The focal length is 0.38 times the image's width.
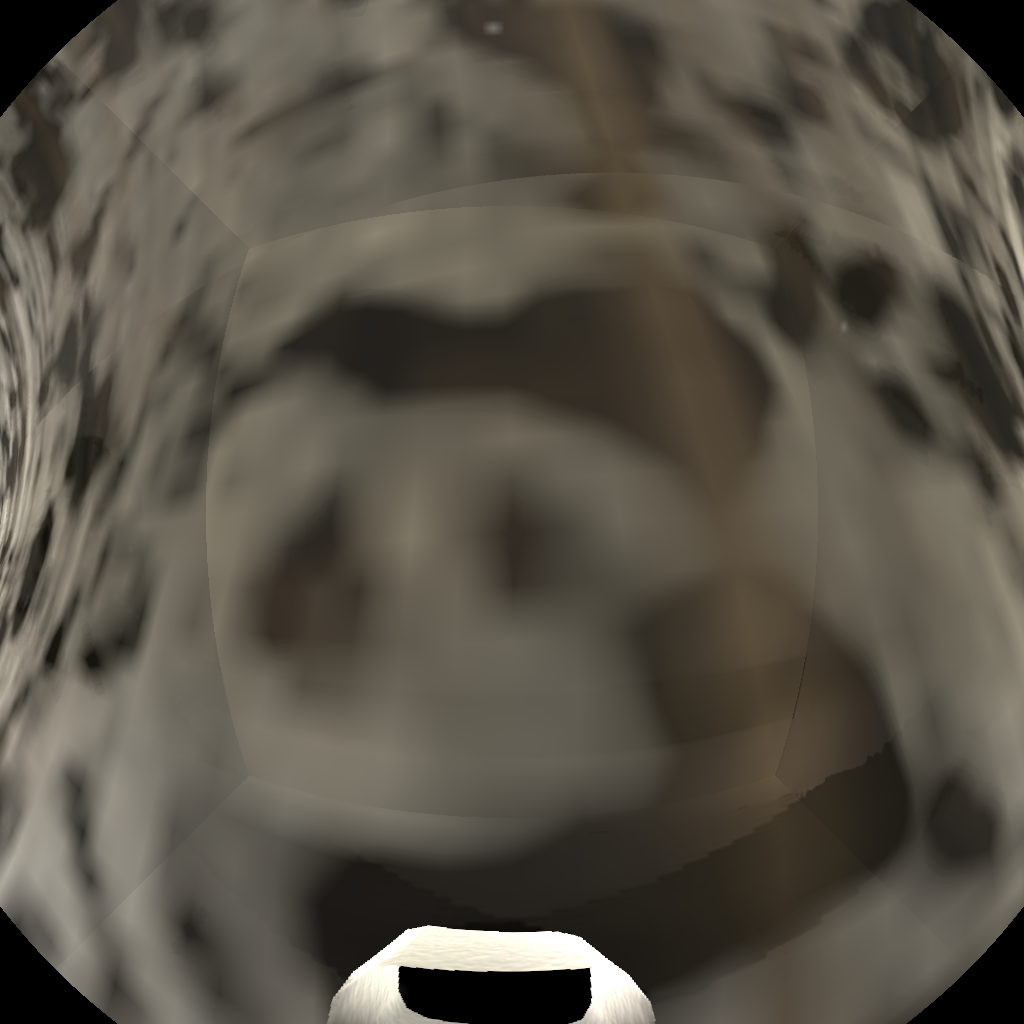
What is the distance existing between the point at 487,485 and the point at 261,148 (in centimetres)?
8.6

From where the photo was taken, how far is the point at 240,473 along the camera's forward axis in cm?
4.0

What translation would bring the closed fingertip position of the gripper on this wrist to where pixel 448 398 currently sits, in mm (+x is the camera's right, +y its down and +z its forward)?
(-2, 18, -90)

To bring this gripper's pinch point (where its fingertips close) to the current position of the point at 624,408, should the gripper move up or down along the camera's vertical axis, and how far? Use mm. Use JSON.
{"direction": "down", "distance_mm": 20}

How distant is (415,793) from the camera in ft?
0.070

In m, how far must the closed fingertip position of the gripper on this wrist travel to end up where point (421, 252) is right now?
0.085

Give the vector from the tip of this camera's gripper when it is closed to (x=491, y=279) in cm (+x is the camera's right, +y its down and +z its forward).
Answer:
(0.2, 0.1, -8.6)

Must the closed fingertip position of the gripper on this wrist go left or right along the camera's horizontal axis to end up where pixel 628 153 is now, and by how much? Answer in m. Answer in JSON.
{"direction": "right", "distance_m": 0.022}

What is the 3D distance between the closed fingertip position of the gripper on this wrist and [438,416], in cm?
9.2

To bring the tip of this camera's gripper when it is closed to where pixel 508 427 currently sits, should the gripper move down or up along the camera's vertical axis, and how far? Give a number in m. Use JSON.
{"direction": "down", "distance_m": 0.022}

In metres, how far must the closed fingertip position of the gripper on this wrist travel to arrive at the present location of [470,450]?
0.095

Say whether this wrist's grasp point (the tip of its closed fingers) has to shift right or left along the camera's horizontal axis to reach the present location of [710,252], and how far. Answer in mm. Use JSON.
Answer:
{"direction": "right", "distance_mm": 30}

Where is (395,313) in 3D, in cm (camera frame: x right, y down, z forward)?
(-1.5, -2.5, 4.3)

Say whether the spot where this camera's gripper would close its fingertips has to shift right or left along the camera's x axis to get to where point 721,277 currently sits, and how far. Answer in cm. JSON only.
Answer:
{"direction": "right", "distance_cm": 3.1}

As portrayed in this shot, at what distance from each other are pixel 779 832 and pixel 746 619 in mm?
16

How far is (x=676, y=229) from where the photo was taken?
0.129ft

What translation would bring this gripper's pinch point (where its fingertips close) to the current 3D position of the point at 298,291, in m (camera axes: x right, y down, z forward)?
(-0.028, -0.003, -0.082)

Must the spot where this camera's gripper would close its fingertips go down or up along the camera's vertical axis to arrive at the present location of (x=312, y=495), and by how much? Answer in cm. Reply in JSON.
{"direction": "down", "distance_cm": 2.8}

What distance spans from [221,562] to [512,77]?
86mm

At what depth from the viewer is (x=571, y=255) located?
41 mm
